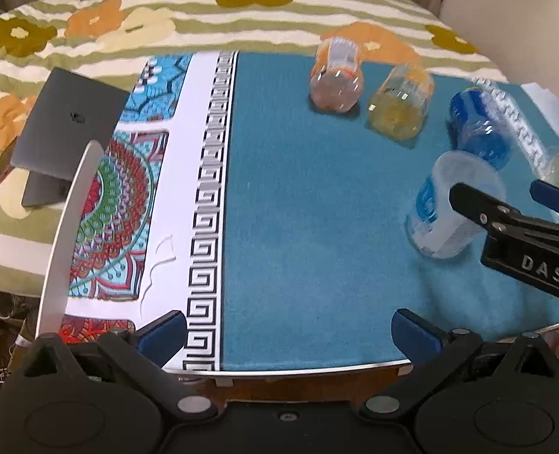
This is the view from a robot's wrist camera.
pixel (530, 146)/pixel (316, 19) farther from lens = Pixel (316, 19).
pixel (399, 171) camera depth = 30.1 cm.
pixel (447, 129) minus pixel (372, 405) depth = 28.5 cm.
